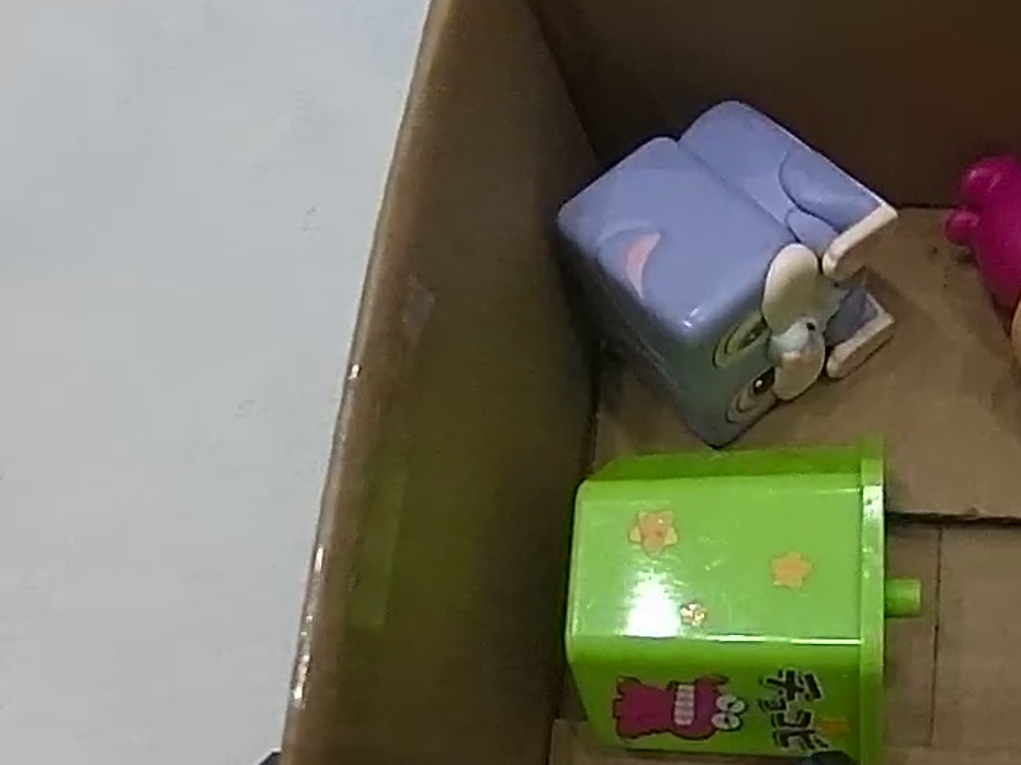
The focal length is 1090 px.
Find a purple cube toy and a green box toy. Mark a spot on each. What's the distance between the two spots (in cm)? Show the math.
Purple cube toy: at (717, 248), depth ≈ 17.3 cm
Green box toy: at (733, 597), depth ≈ 15.6 cm
Offset in the image plane ≈ 5.5 cm
Depth offset = 17.3 − 15.6 = 1.7 cm
Straight-line distance = √(offset in the image plane² + depth offset²) = √(5.5² + 1.7²) = 5.8 cm
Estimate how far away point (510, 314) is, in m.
0.171
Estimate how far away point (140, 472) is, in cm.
25.8
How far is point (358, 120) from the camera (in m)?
0.276
